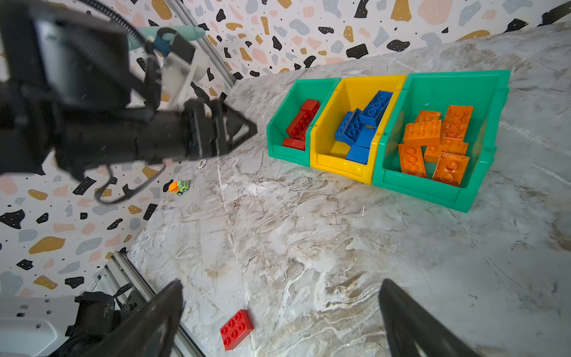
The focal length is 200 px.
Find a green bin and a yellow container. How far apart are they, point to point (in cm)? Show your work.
Green bin: pixel (431, 91), depth ≈ 32.8 cm
Yellow container: pixel (355, 91), depth ≈ 40.8 cm
Offset in the image plane ≈ 10.0 cm
Depth offset = 40.8 - 32.8 = 8.0 cm
Straight-line distance = sqrt(offset in the image plane^2 + depth offset^2) = sqrt(10.0^2 + 8.0^2) = 12.8 cm
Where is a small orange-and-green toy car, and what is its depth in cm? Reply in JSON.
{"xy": [177, 187], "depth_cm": 60.8}
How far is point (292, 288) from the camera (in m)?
0.333
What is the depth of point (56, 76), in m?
0.149
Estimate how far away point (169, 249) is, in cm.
52.5
